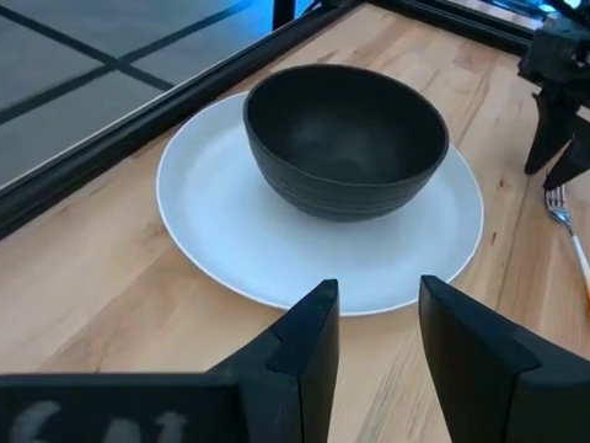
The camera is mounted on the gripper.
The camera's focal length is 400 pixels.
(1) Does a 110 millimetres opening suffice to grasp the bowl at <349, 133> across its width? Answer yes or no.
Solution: No
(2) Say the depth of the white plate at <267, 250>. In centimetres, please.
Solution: It's roughly 28.6 centimetres from the lens.
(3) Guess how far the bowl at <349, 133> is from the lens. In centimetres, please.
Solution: Roughly 33.8 centimetres.
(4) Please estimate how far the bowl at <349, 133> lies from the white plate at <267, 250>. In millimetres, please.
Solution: Straight line: 124 millimetres.
